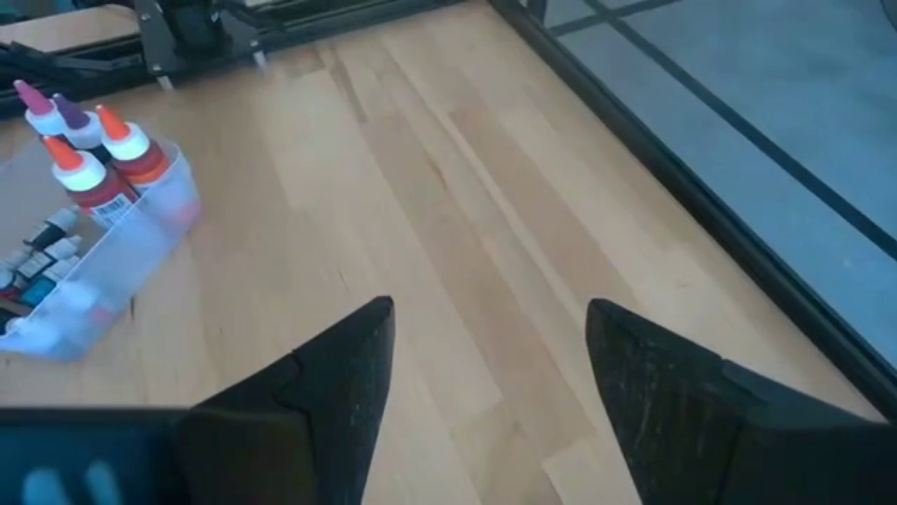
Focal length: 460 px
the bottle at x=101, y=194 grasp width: 3.1cm
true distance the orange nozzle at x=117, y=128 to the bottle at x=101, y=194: 5.0cm
